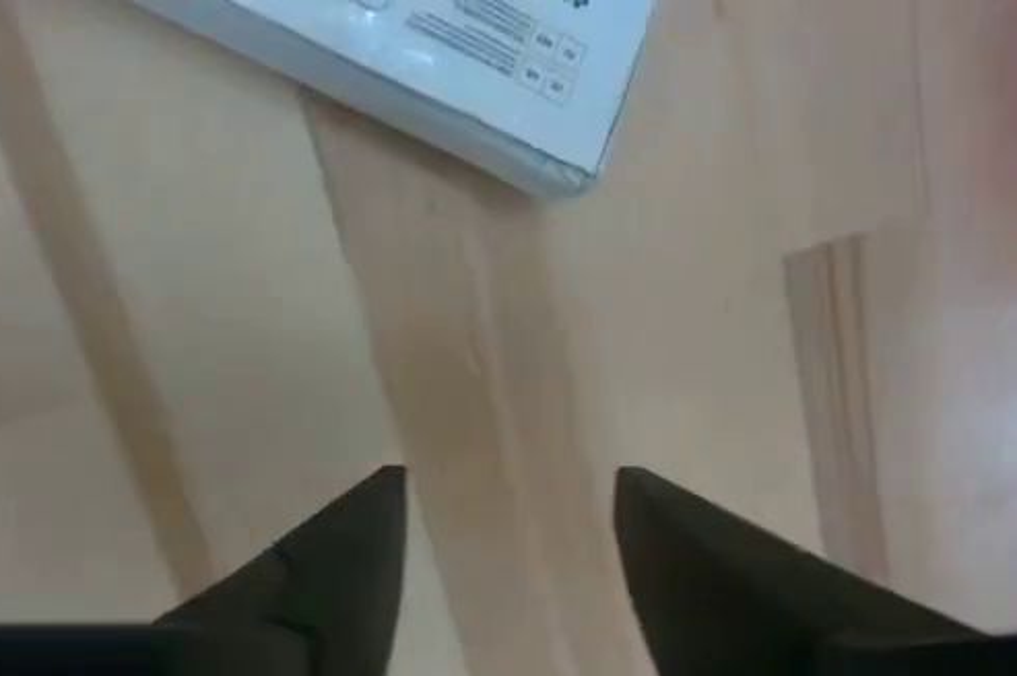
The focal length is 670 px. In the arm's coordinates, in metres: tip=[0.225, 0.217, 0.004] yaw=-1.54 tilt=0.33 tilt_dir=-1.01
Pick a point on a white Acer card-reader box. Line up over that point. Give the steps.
White Acer card-reader box: at (496, 75)
Going straight down, the gripper lands at: (473, 452)
Offset right in the picture: about 0.003 m
Offset up in the picture: about 0.068 m
Picture right, in the arm's axes = (cos(yaw), sin(yaw)) = (cos(-1.54), sin(-1.54)) = (0.031, -1.000)
Picture up, in the arm's axes = (-sin(yaw), cos(yaw)) = (1.000, 0.031)
Move = offset right * picture right + offset up * picture up = 0.003 * (0.031, -1.000) + 0.068 * (1.000, 0.031) = (0.068, -0.001) m
New position = tip + move = (0.225, 0.217) + (0.068, -0.001) = (0.293, 0.216) m
Length of the move = sqrt(0.068^2 + (-0.001)^2) = 0.068 m
Lined up before the move (within 0.02 m)? 0.068 >= 0.02, so no
